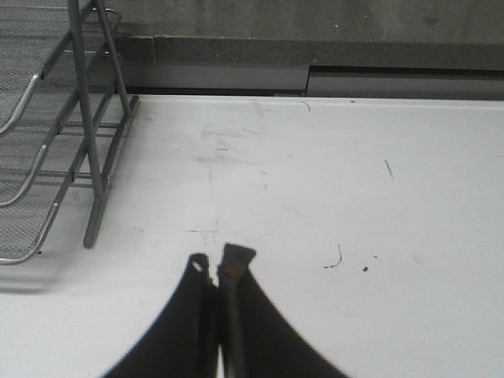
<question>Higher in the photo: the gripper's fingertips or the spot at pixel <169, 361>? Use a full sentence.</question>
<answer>In the photo, the gripper's fingertips appear higher than the spot at pixel <169, 361>.</answer>
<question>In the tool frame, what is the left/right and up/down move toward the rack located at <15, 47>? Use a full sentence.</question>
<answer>Before approaching the rack located at <15, 47>, the arm must first move 199 mm to the left and 20 mm up.</answer>
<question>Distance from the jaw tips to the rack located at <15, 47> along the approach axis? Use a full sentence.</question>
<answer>Moving straight along its axis, the tool tip reaches the level of the rack located at <15, 47> after 365 mm.</answer>
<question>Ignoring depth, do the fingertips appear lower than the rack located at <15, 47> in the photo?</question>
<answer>Yes.</answer>
